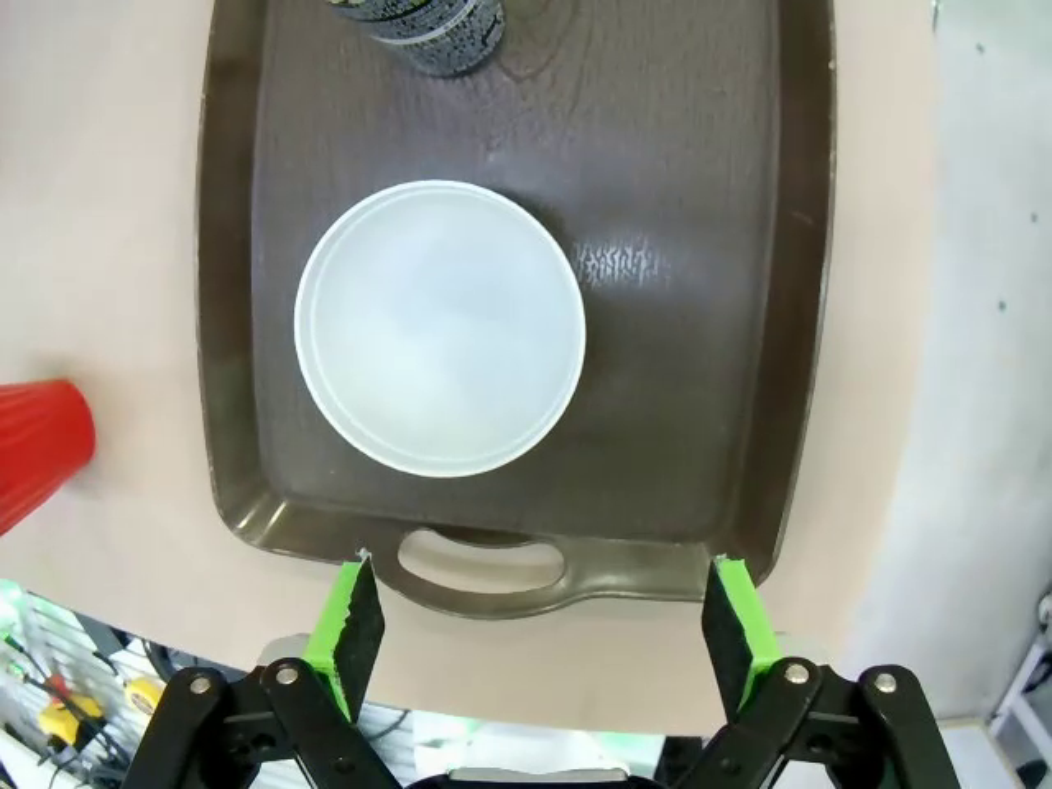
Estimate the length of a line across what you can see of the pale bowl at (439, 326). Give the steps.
True span ~ 11.4 cm
Edges: (440, 181), (440, 477)
Span in pixels = 477 - 181 = 296 px
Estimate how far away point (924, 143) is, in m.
0.226
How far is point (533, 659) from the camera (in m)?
0.324
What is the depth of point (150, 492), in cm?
32.4
